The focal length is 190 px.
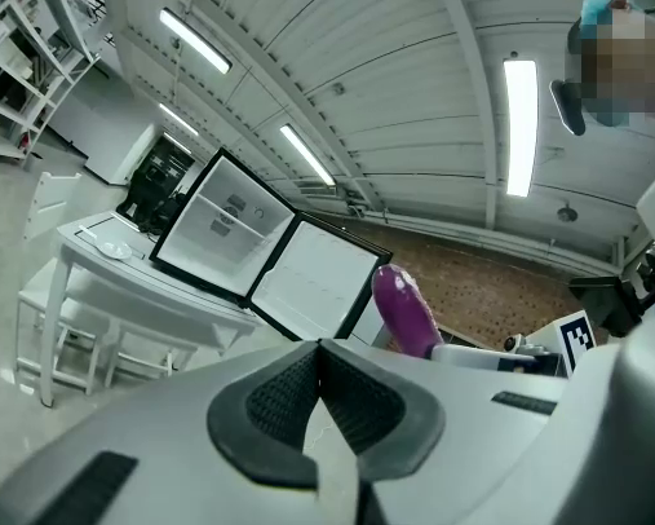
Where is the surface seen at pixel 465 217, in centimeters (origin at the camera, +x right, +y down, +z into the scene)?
(211.7, -64.5, 260.6)

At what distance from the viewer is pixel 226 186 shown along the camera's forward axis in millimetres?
779

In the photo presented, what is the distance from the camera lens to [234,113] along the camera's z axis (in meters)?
2.865

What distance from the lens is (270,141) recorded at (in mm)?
3370

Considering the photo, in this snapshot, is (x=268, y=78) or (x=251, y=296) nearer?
(x=251, y=296)

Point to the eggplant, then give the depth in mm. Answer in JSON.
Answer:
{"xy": [407, 313], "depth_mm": 180}

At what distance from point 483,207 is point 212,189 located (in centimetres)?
300.1

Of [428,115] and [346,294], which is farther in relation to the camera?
[428,115]

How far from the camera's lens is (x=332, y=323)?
2.159ft

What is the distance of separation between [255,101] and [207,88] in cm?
118.1

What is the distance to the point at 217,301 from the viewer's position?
67.8cm

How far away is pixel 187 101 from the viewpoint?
2.716 metres

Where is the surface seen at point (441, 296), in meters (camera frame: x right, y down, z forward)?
(1.577, 0.491, 2.521)

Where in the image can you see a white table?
(96,260)

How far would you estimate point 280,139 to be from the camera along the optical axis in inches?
123.21

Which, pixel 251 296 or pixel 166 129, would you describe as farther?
pixel 166 129

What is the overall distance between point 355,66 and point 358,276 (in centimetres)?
199.9

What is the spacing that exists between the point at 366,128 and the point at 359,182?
1.032 metres

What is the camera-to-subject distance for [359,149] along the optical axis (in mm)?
2509
